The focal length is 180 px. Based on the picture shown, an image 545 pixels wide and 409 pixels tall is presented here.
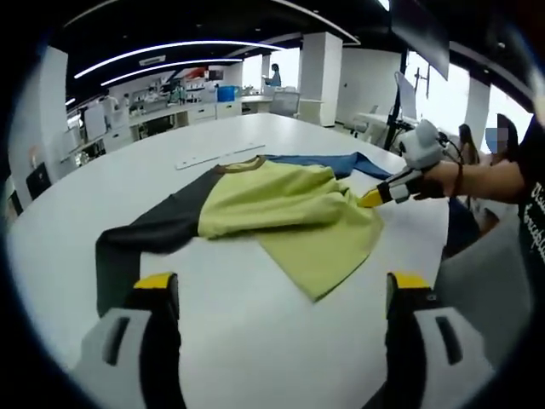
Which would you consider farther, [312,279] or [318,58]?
[318,58]

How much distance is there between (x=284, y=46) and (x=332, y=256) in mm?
6636

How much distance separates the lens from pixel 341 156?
0.53m

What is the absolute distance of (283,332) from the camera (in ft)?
0.48

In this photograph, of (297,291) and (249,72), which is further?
(249,72)

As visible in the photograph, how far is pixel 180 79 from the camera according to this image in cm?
424.9

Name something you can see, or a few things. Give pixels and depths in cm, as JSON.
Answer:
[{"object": "thin white strip", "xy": [213, 157], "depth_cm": 48.9}, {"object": "white table", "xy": [255, 341], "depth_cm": 13.8}]

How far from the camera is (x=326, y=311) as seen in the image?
168 mm

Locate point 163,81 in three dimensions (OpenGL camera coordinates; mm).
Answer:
(-4108, 4186, -4309)

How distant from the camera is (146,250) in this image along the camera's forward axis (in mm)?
213

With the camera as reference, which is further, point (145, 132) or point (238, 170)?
point (145, 132)

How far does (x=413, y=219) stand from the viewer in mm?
299

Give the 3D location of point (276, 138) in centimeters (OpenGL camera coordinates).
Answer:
(-1.4, 23.3, -65.7)

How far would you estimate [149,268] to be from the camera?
0.619ft

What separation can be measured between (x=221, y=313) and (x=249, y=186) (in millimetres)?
230

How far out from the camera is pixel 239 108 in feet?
7.58

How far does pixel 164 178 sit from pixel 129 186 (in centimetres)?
11.5

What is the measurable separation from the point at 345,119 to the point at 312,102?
1.75 metres
